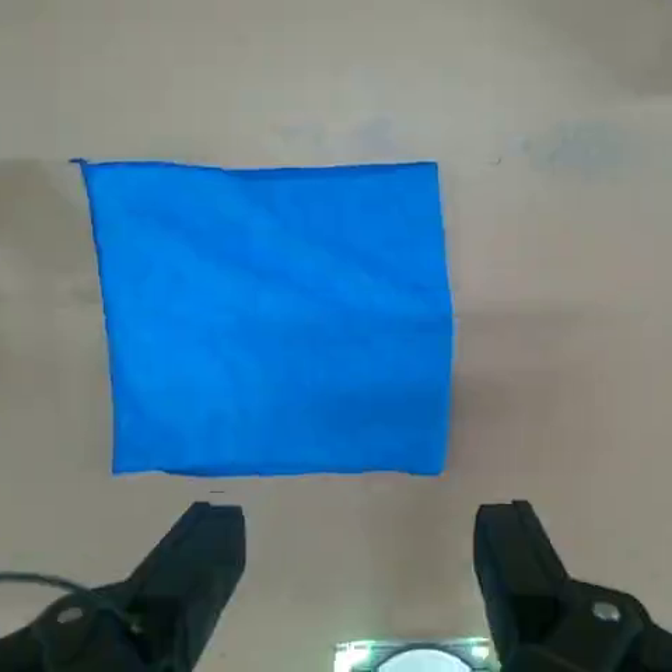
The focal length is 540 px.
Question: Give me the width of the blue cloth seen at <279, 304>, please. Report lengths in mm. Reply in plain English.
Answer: The blue cloth seen at <279, 304> is approximately 382 millimeters in width.

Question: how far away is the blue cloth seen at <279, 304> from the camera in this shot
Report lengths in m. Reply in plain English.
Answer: The distance between the lens and the blue cloth seen at <279, 304> is 0.593 meters.

